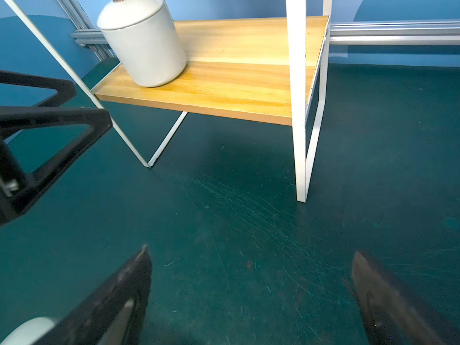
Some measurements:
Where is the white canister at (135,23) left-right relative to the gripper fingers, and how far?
left: 122mm
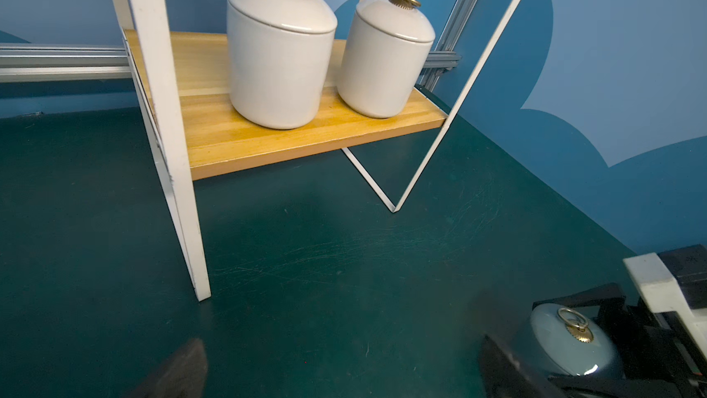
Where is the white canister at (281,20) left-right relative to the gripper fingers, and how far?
left: 36mm
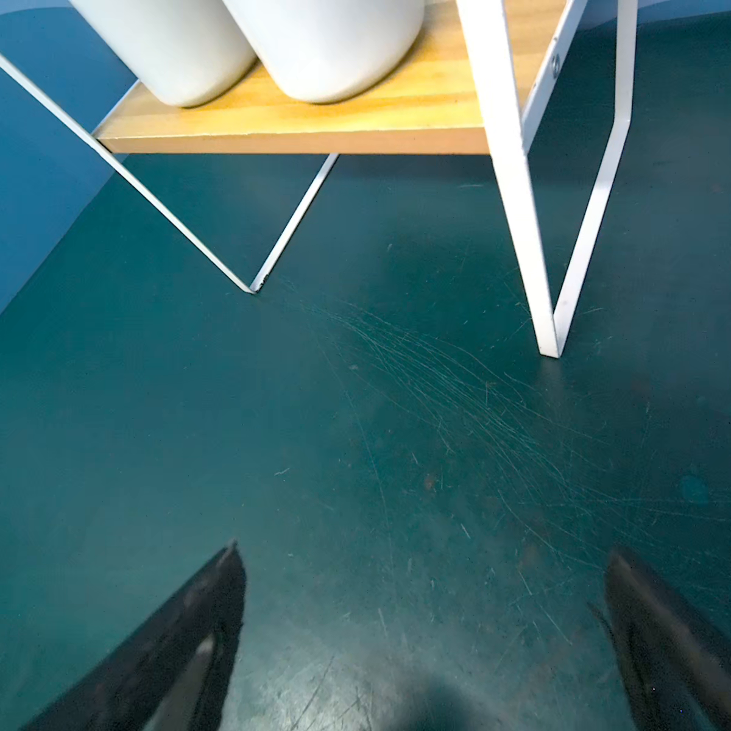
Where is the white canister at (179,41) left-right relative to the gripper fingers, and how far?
left: 123mm
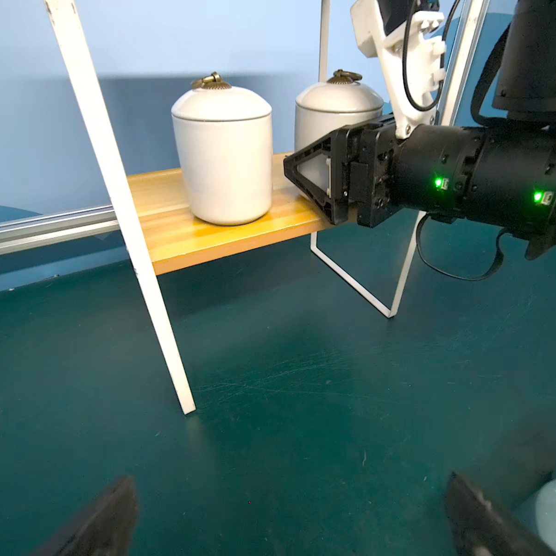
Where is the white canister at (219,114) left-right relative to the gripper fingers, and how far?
left: 47mm
